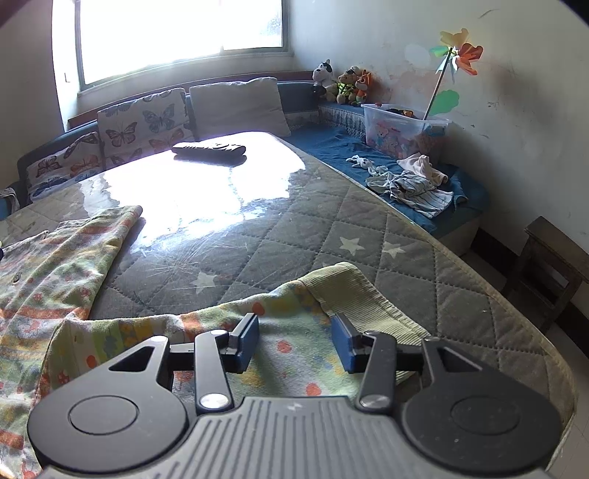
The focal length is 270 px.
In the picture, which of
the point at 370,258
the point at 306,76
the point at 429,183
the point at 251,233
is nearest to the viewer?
the point at 370,258

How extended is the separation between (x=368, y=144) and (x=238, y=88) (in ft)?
3.025

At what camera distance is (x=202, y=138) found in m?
1.581

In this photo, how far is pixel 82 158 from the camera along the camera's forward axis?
1269 millimetres

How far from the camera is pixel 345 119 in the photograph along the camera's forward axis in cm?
161.9

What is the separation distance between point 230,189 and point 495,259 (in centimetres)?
137.9

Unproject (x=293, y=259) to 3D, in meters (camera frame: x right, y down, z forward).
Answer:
(-0.001, 0.003, 0.230)

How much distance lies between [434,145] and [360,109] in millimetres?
596

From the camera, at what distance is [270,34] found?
6.977 feet

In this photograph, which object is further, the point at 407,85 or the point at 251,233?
the point at 407,85

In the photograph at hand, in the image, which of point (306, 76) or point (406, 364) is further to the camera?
point (306, 76)

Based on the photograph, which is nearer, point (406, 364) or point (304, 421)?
point (304, 421)

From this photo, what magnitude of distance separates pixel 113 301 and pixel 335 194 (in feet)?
0.867

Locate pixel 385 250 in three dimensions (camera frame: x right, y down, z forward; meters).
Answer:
(0.082, -0.005, 0.237)

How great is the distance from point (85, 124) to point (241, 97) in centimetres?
112.2

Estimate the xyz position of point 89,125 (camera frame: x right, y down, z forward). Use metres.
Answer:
(-1.359, -0.858, 1.276)

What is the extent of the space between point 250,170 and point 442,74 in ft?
3.577

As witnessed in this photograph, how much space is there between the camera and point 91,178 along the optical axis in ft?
1.483

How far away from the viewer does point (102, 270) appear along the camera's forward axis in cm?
21.4

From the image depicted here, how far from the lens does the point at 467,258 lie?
3.982 feet

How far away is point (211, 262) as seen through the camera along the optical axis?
0.229 m

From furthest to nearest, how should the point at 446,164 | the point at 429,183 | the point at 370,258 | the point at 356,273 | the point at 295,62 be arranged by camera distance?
the point at 295,62
the point at 446,164
the point at 429,183
the point at 370,258
the point at 356,273

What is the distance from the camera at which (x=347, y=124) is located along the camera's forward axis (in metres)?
1.613
